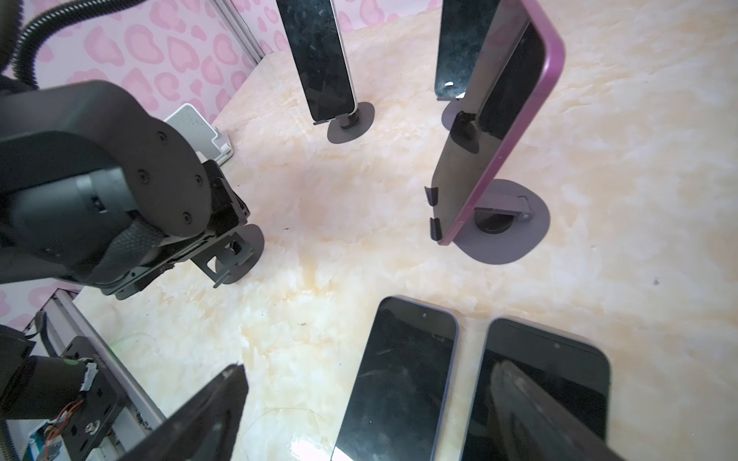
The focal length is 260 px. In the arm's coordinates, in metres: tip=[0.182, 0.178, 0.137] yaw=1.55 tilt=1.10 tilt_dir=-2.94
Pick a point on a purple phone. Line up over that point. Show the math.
Purple phone: pixel (516, 83)
Spot straight below the gripper: (431, 395)
Gap right in the image ≈ 0.082 m
Gap up in the image ≈ 0.109 m
Image right, in the arm's axes = (cos(yaw), sin(yaw)) = (cos(1.55), sin(1.55)) = (0.021, 1.000)
Image up, in the arm's axes = (-sin(yaw), cos(yaw)) = (-1.000, 0.021)
Move = gap right × image right + gap up × image up = 0.082 × (0.021, 1.000) + 0.109 × (-1.000, 0.021) = (-0.107, 0.084) m
Goal = tip + move = (0.182, 0.178) + (-0.107, 0.084) = (0.075, 0.262) m
Length of the move = √((-0.107)² + 0.084²) = 0.136 m
Lined up before moving (within 0.02 m)? 0.136 ≥ 0.02, so no
